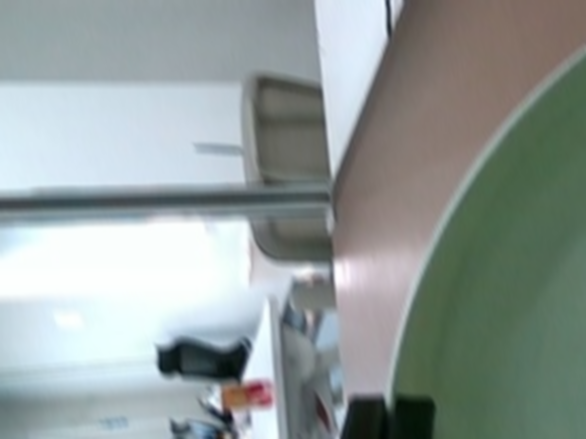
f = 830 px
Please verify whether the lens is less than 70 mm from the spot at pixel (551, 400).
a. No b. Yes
a
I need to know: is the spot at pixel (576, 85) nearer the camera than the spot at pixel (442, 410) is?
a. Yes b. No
a
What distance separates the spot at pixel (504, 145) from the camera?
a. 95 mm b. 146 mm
b
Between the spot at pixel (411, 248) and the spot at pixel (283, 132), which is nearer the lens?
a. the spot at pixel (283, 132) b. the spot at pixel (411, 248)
b
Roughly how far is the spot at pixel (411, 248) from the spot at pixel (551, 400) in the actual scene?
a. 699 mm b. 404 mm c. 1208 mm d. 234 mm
a
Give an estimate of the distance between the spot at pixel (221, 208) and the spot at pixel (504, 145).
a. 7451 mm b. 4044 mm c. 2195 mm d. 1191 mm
d
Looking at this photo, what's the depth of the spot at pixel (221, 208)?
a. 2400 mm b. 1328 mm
b
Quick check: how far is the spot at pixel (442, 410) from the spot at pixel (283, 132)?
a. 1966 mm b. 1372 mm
b
